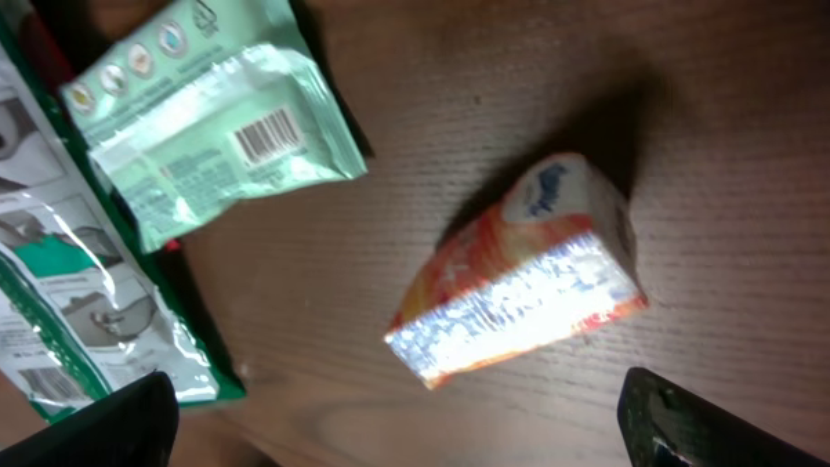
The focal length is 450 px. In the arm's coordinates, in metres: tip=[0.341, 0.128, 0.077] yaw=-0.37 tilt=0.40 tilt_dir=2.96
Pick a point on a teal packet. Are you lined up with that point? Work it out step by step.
Teal packet: at (205, 109)
Where the gripper would land: (441, 312)
Gap right in the picture ≈ -0.104 m
Gap up in the picture ≈ 0.041 m
Picture right, in the arm's axes = (cos(yaw), sin(yaw)) = (cos(-0.37), sin(-0.37)) = (0.932, -0.362)
Picture up, in the arm's axes = (-sin(yaw), cos(yaw)) = (0.362, 0.932)
Move = gap right × picture right + gap up × picture up = -0.104 × (0.932, -0.362) + 0.041 × (0.362, 0.932) = (-0.082, 0.076) m
Goal = tip + move = (0.341, 0.128) + (-0.082, 0.076) = (0.259, 0.204) m
Length of the move = √((-0.082)² + 0.076²) = 0.112 m
Lined up (within 0.02 m)? 0.112 ≥ 0.02, so no
